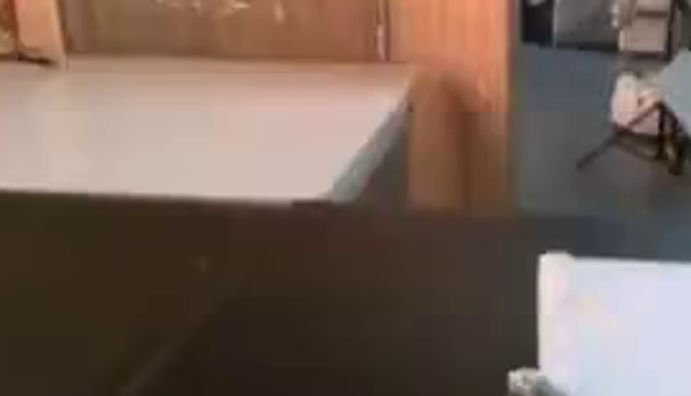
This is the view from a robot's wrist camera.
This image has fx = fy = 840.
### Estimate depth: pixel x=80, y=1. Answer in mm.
Roughly 1387 mm.

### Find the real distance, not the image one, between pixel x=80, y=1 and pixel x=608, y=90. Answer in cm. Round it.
About 404 cm apart.

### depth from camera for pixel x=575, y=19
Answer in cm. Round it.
The depth is 659 cm.

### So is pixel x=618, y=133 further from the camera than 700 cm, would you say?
no

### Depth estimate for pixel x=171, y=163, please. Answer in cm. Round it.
About 74 cm.

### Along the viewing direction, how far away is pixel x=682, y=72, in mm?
Pixel x=682, y=72 sits about 3232 mm away.

